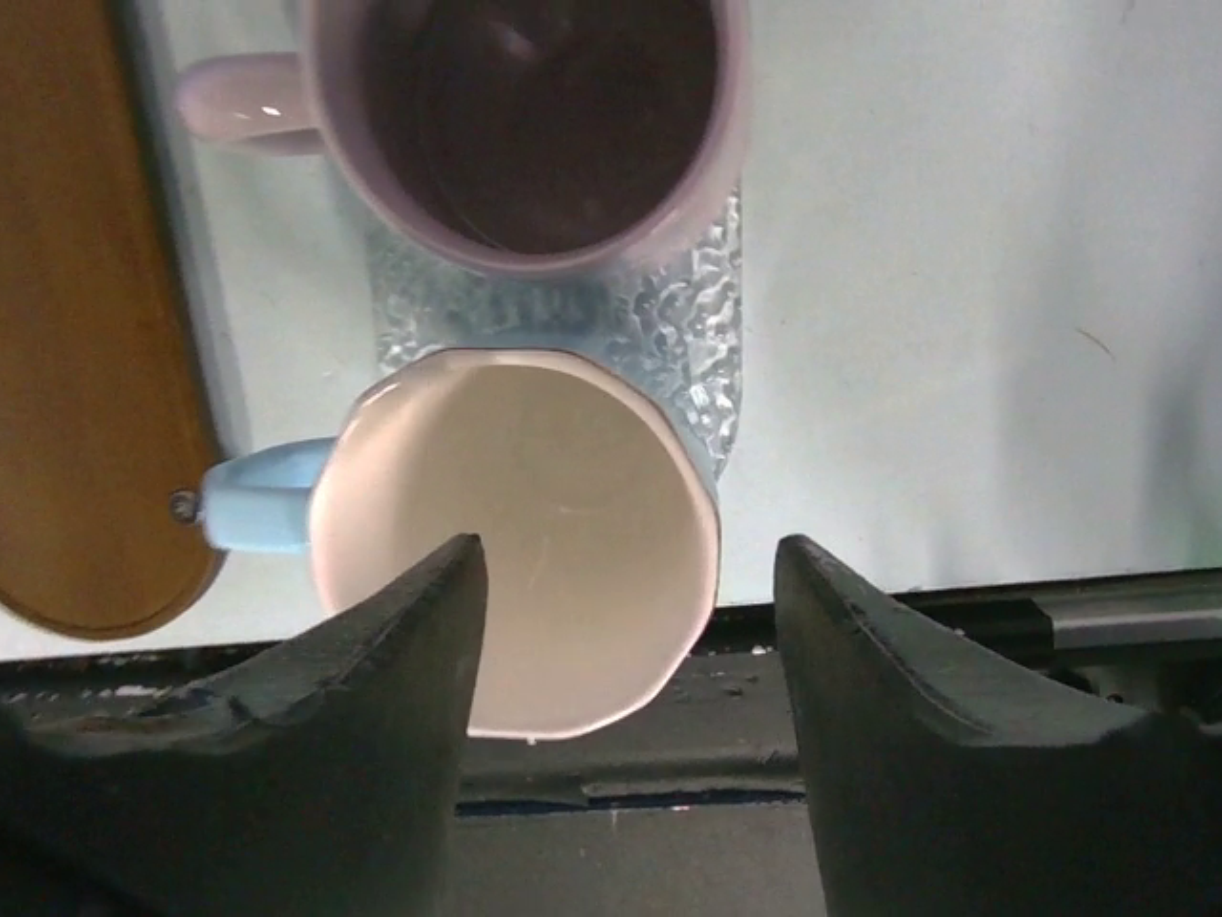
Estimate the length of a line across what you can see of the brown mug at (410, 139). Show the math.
Real size ≈ 12.2 cm
Opposite edges: (203, 139), (743, 139)
Size in the image = 743 - 203 = 540 px
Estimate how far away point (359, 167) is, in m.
0.171
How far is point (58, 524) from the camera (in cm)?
26.7
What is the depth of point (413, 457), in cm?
17.1
